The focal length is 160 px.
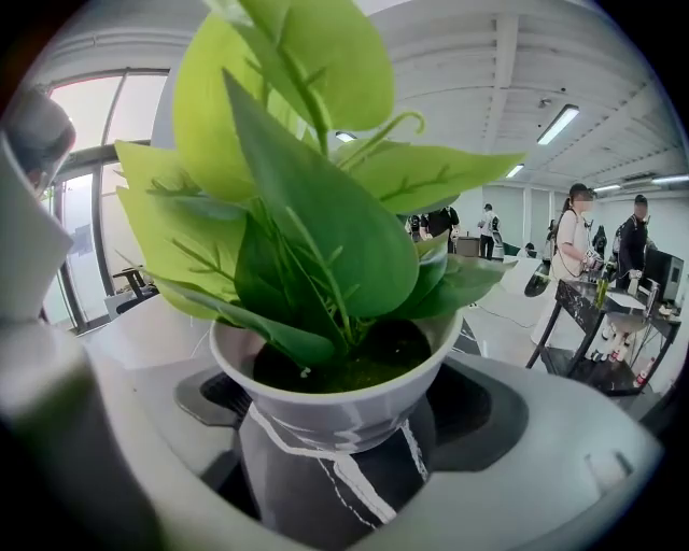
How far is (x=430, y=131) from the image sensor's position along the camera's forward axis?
2.20 meters

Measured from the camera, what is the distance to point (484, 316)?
1.69 metres

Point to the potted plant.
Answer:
[322, 403]

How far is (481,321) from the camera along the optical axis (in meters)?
1.63
